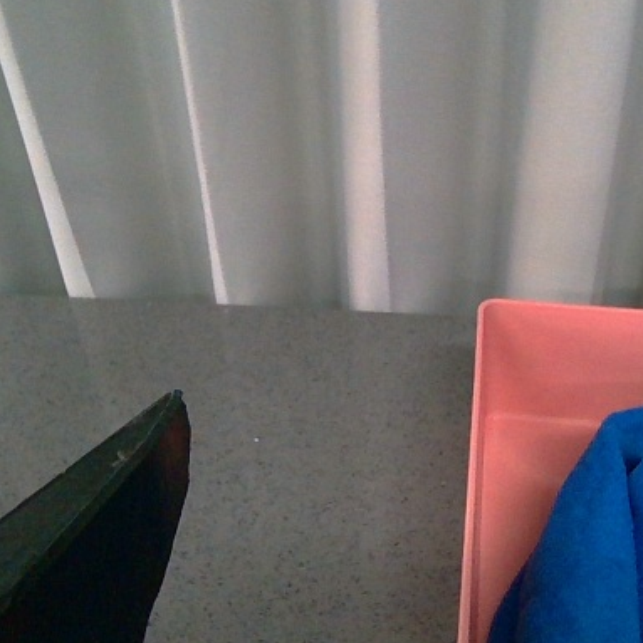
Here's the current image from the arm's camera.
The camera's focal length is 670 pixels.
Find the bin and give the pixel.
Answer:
(502,408)
